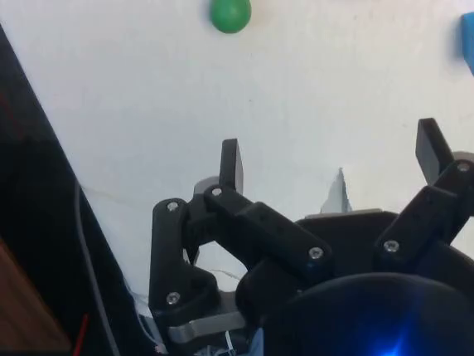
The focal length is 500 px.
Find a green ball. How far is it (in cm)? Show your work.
Pixel: (229, 14)
Opposite edges: (209, 17), (250, 17)
Size in pixels = 250 - 209 = 41 px
Physical size ~ 4.2 cm
Depth = focal length * physical size / size in pixels = 500 * 4.2 / 41 = 51.2 cm
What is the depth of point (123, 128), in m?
0.655
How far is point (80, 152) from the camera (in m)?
0.685
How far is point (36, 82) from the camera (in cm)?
60.8
